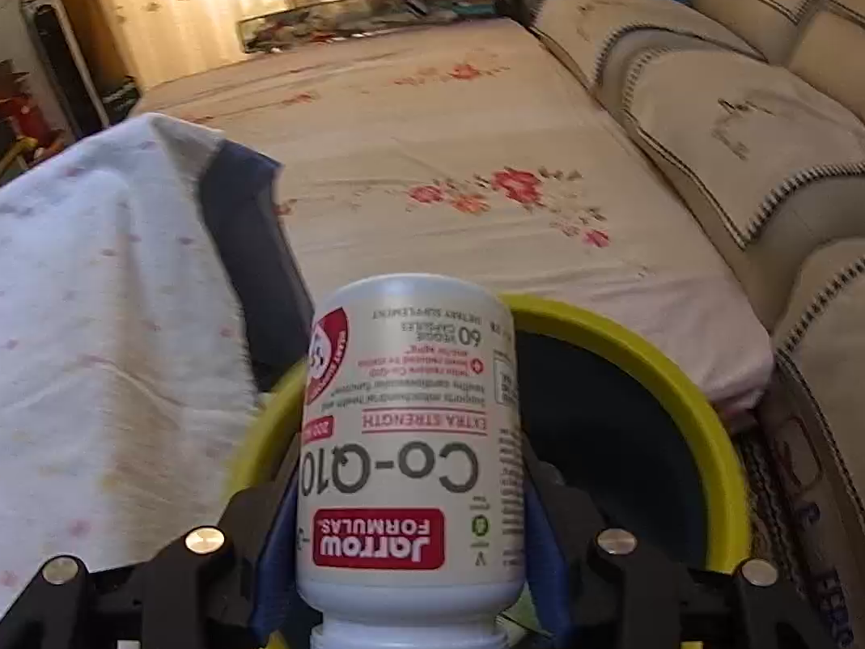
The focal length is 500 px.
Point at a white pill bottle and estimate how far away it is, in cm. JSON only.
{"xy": [413, 441], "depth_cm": 8.8}
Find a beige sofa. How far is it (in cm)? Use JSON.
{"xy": [818, 197], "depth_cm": 59.0}
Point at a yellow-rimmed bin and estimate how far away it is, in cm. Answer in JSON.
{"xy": [680, 408], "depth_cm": 20.4}
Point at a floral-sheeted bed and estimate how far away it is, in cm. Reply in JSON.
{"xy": [455, 158], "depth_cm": 118.9}
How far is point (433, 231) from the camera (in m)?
1.014
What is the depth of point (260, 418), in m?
0.226
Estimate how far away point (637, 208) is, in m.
0.996
